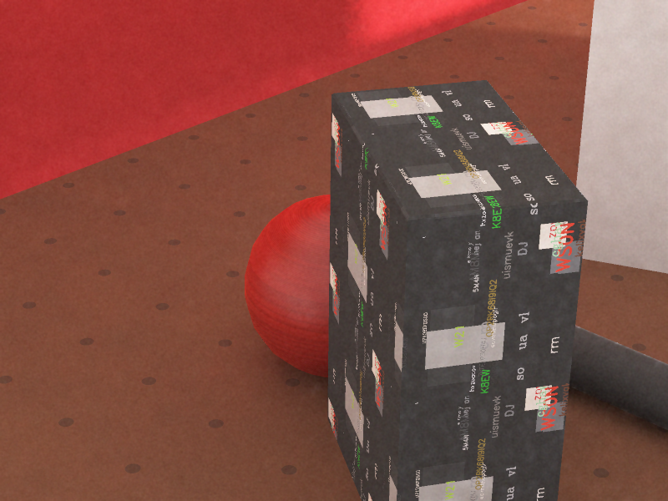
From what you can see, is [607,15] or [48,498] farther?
[607,15]

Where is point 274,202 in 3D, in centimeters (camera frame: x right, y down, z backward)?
(-3.1, -2.5, -81.9)

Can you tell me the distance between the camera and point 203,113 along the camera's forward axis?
989mm

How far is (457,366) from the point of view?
524 mm

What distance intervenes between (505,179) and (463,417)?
3.31 inches

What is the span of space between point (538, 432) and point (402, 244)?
0.308 ft

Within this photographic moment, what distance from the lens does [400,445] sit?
535 millimetres

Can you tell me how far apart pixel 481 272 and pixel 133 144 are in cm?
48.4

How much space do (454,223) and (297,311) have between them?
0.153 m

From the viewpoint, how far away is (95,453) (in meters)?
0.627

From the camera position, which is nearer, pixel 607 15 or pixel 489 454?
pixel 489 454

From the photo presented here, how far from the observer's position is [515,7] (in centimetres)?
108.0

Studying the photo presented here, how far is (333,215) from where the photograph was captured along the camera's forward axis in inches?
23.46

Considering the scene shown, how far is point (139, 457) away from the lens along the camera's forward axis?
2.051 ft

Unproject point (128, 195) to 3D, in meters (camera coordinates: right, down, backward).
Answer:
(-0.108, -0.029, -0.824)

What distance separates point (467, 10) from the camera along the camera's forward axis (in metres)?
1.146

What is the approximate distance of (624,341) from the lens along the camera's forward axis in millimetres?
705

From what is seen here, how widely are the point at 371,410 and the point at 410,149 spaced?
3.90 inches

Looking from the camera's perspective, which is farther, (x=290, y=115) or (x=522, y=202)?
(x=290, y=115)

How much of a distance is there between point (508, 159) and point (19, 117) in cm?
43.0

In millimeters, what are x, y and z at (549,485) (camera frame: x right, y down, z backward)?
(77, 84, -560)

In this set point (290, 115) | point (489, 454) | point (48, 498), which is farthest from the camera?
point (290, 115)

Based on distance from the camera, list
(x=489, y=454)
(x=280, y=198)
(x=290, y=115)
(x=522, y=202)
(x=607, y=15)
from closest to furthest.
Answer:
1. (x=522, y=202)
2. (x=489, y=454)
3. (x=607, y=15)
4. (x=280, y=198)
5. (x=290, y=115)
